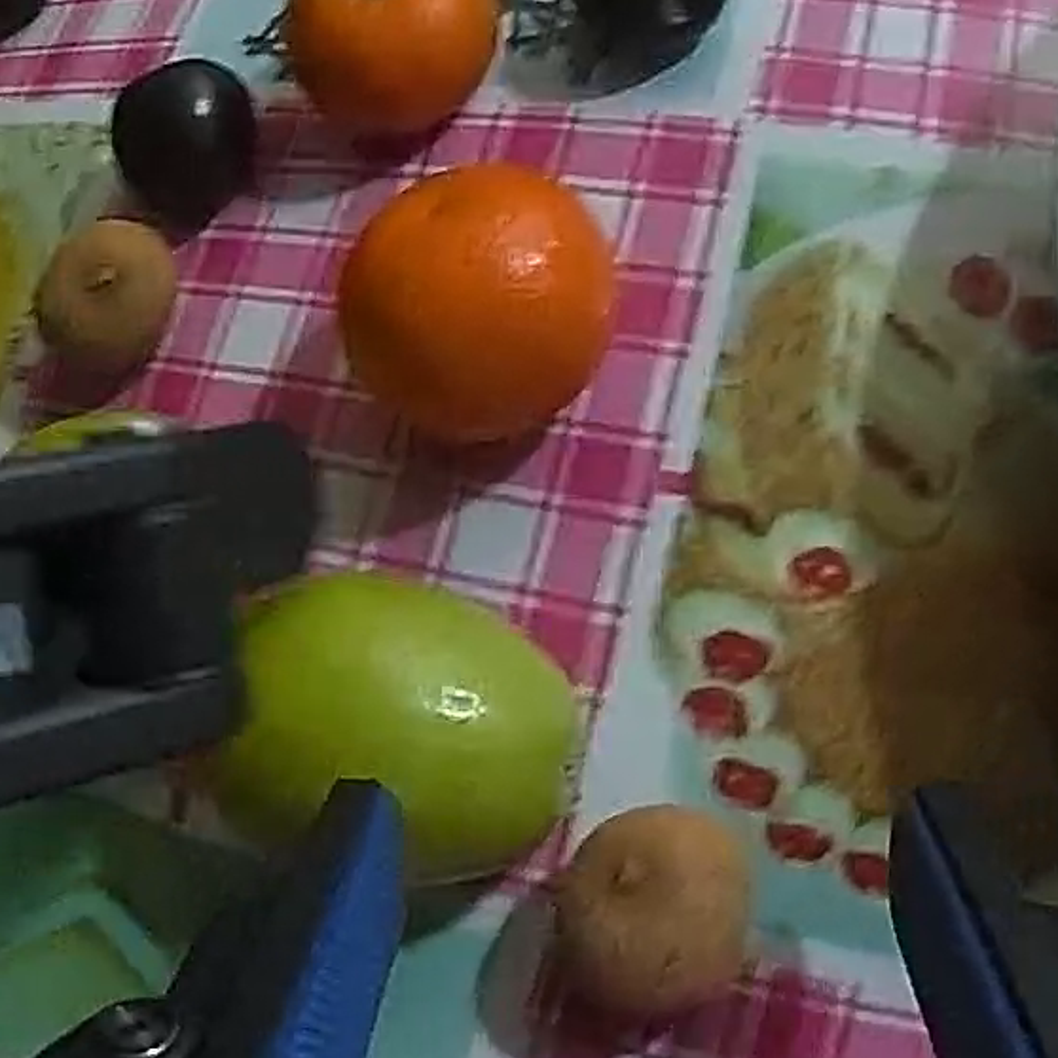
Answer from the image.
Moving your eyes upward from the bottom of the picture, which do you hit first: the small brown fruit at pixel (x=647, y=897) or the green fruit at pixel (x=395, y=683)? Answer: the small brown fruit
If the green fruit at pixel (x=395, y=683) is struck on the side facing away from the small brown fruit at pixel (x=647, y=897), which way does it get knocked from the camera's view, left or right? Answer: right
